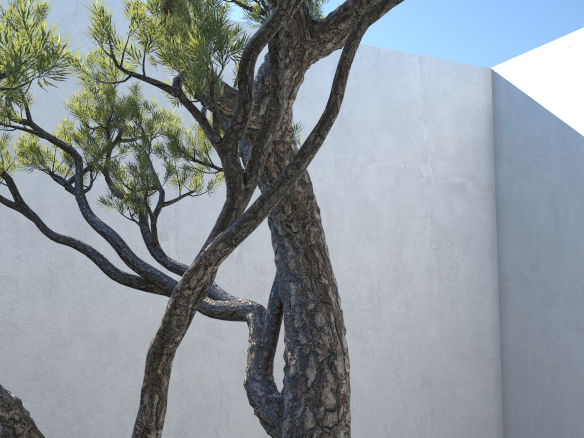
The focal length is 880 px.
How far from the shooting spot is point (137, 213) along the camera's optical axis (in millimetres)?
2411

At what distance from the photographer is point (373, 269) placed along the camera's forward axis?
548 cm

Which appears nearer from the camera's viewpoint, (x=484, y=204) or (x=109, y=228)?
(x=109, y=228)

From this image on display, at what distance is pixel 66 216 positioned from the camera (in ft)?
15.1

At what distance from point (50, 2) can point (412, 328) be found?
282 cm

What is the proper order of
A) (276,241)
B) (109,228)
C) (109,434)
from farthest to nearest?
1. (109,434)
2. (109,228)
3. (276,241)

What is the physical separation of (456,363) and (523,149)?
4.81 ft

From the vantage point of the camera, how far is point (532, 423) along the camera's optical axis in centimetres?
556

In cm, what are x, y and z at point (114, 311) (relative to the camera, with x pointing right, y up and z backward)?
(-94, -49, -465)

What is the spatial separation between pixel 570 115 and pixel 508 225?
83 cm

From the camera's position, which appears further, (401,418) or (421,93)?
(421,93)

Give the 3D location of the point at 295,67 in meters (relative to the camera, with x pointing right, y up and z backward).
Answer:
(0.01, 0.31, -1.87)

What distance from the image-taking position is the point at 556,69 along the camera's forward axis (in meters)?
5.64

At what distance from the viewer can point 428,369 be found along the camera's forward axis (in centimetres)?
557

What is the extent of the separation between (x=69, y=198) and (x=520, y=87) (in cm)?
304

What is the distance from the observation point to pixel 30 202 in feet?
14.9

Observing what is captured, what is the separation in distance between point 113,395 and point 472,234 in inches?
104

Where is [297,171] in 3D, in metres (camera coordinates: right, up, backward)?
(0.01, 0.07, -1.34)

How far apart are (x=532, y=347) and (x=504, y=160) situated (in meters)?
1.27

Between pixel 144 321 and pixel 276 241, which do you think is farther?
pixel 144 321

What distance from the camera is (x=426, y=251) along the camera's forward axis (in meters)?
5.70

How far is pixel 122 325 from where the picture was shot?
4.66 metres

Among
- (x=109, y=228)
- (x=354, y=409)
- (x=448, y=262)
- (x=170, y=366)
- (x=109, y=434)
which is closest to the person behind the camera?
(x=170, y=366)
